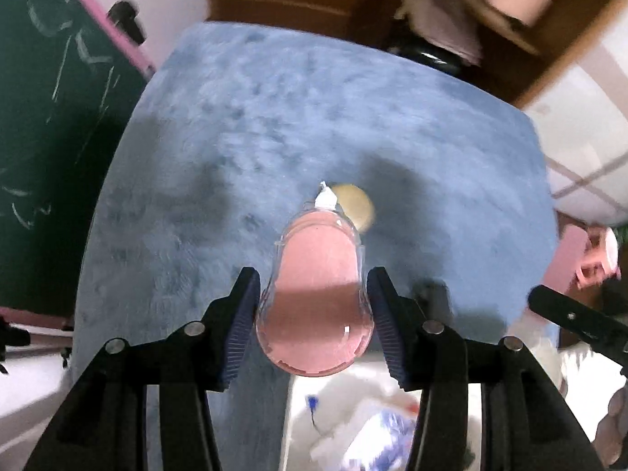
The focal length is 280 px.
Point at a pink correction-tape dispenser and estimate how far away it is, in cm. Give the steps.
Position in the image: (318, 286)
Opposite edges: (273, 266), (367, 291)
Size in pixels = sqrt((367 - 273)^2 + (291 - 266)^2) = 97 px
Actual size: about 3.6 cm
Distance from the camera = focal length * actual size / size in pixels = 280 * 3.6 / 97 = 10.4 cm
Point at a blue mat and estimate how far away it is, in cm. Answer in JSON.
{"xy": [265, 117], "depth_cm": 30.3}
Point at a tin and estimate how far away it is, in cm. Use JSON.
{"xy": [359, 204], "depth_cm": 27.3}
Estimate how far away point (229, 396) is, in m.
0.207
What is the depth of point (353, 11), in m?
1.046
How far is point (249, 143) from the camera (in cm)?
29.0
